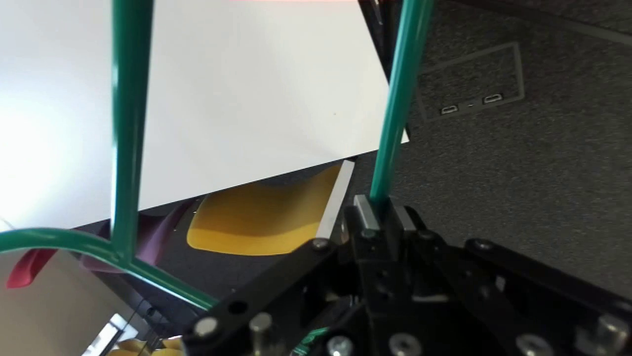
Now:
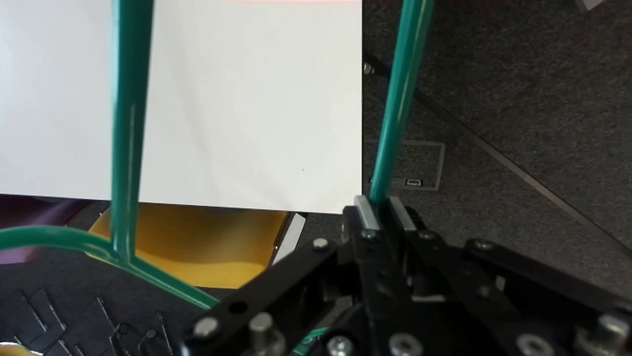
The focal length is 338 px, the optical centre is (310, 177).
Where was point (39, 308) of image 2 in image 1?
[195, 305]
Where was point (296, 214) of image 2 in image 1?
[344, 161]
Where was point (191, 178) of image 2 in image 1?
[243, 156]
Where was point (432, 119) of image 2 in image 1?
[492, 20]
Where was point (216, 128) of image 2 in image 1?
[244, 102]
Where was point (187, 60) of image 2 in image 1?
[198, 48]
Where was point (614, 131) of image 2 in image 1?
out of view
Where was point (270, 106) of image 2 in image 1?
[280, 61]
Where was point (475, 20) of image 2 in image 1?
out of view
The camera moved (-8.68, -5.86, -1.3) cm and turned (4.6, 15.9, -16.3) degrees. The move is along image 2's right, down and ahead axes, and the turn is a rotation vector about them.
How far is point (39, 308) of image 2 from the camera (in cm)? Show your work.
In image 1: (195, 305)
Lens distortion: small
Corrected for the turn = (195, 305) rotated by (-4.6, -15.9, 16.3) degrees = (26, 301)
Shift in x = 26 - 39 = -13 px
Pixels from centre = 26 - 310 = -284 px
Depth = (focal length × move right - pixels from centre × move ahead) / shift = (338 × (-8.68) - (-284) × (-1.3)) / (-13) = (-2933.84 - 369.2) / (-13) = -3303.04 / (-13) = 254.1 cm
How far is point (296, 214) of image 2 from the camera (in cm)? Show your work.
In image 1: (344, 161)
Lens distortion: small
Corrected for the turn = (344, 161) rotated by (-4.6, -15.9, 16.3) degrees = (250, 185)
Shift in x = 250 - 296 = -46 px
Pixels from centre = 250 - 310 = -60 px
Depth = (focal length × move right - pixels from centre × move ahead) / shift = (338 × (-8.68) - (-60) × (-1.3)) / (-46) = (-2933.84 - 78) / (-46) = -3011.84 / (-46) = 65.5 cm
